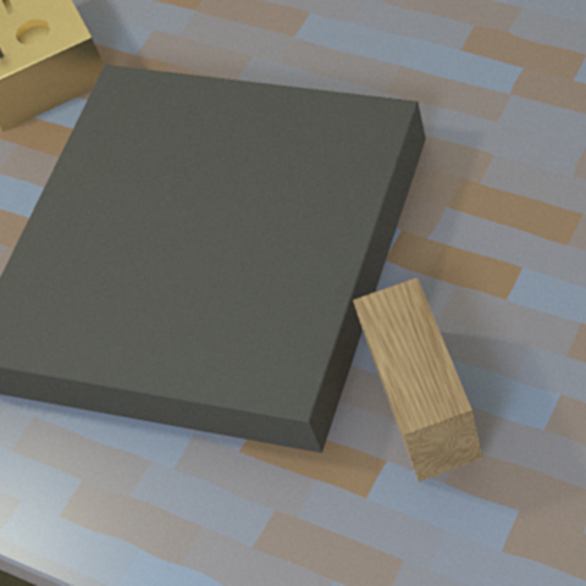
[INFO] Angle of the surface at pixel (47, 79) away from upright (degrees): 0
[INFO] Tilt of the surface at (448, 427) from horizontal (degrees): 90
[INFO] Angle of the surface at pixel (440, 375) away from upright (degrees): 90
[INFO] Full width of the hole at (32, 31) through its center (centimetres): 2.3
